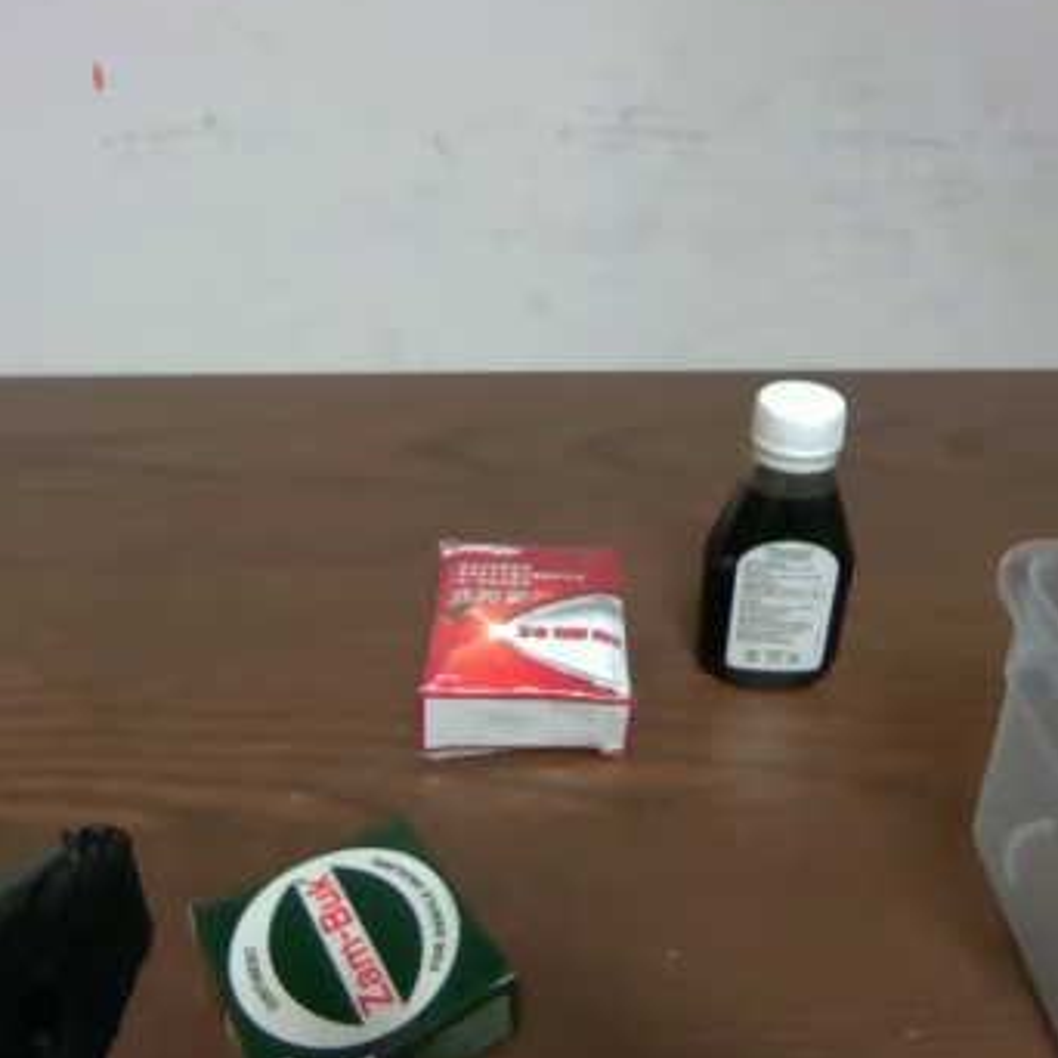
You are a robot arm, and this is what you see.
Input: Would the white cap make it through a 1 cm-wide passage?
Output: no
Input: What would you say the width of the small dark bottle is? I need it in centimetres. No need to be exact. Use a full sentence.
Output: The small dark bottle measures 5 cm across.
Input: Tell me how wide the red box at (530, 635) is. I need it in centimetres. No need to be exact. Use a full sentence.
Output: Edge to edge, the red box at (530, 635) spans 7 cm.
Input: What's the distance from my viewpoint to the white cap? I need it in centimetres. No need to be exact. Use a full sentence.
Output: The camera is separated from the white cap by 33 cm.
